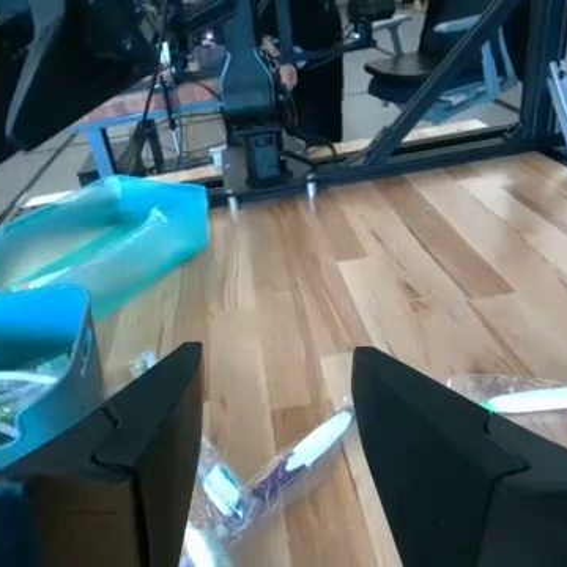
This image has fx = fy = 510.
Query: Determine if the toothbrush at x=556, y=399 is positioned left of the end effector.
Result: no
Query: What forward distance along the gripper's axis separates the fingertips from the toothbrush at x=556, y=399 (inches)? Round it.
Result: About 7 in.
